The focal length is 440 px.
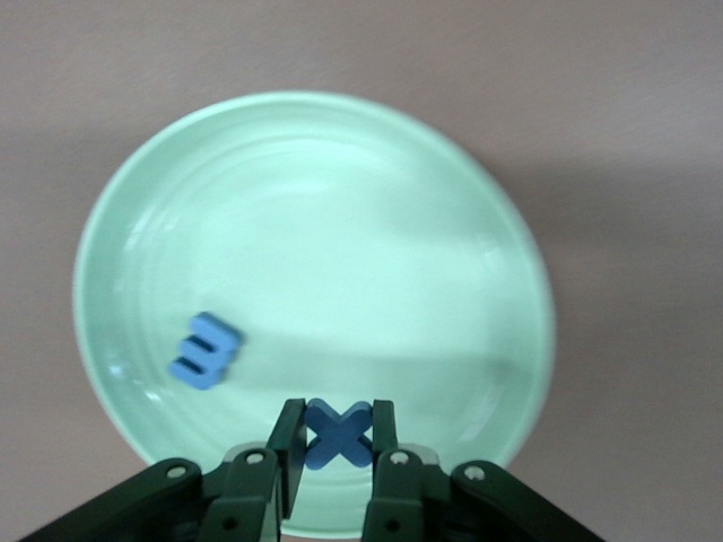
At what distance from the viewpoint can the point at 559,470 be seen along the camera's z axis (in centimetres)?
21.7

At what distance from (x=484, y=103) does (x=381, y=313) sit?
3.86 inches

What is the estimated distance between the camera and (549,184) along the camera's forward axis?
7.09 inches

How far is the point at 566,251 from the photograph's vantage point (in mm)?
187

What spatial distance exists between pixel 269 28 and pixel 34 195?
0.447ft

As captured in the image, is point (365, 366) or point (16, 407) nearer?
point (365, 366)

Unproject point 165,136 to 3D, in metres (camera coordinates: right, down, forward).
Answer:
(-0.074, -0.052, 0.162)

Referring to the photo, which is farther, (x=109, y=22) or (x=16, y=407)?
(x=16, y=407)

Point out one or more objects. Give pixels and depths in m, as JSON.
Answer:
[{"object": "blue three-pronged letter", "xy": [207, 350], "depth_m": 0.205}]

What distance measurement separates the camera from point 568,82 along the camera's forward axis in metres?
0.169

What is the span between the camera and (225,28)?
0.177m

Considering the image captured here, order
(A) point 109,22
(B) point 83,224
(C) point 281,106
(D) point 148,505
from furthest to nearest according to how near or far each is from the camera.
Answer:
(B) point 83,224 → (A) point 109,22 → (C) point 281,106 → (D) point 148,505

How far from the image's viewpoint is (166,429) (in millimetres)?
216

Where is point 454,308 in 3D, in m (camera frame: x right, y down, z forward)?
(0.040, 0.015, 0.193)

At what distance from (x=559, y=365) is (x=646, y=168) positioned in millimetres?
92

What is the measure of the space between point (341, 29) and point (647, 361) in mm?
195

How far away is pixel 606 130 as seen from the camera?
172 millimetres

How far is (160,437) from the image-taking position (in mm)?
214
